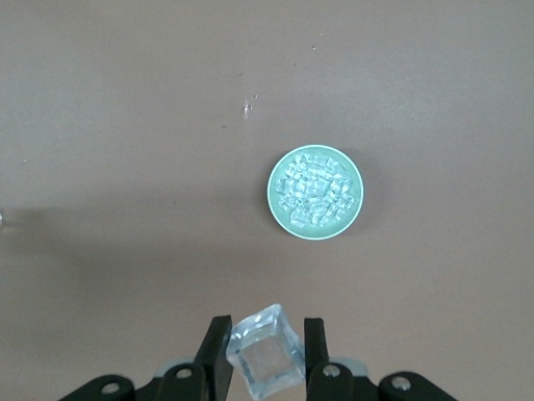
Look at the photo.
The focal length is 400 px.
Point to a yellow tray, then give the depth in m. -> yellow tray not visible
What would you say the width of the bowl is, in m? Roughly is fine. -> 0.14 meters
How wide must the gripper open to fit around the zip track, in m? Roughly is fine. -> not in view
